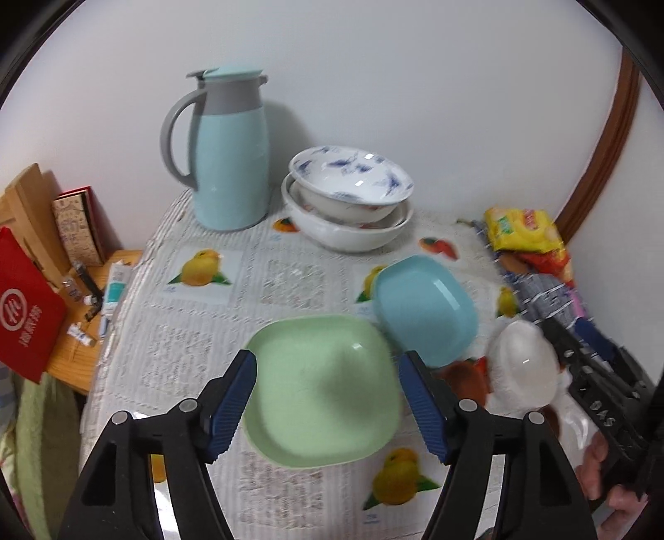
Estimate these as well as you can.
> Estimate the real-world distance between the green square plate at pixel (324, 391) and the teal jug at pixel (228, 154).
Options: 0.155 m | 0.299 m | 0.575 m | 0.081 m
0.299 m
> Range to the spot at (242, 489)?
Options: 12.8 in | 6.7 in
6.7 in
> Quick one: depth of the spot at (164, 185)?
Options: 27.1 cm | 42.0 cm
42.0 cm
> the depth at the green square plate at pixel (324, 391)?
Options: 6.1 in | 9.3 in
9.3 in
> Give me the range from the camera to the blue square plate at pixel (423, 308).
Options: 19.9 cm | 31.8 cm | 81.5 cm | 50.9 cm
31.8 cm
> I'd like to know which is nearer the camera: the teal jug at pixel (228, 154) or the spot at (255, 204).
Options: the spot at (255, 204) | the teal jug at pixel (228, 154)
the teal jug at pixel (228, 154)
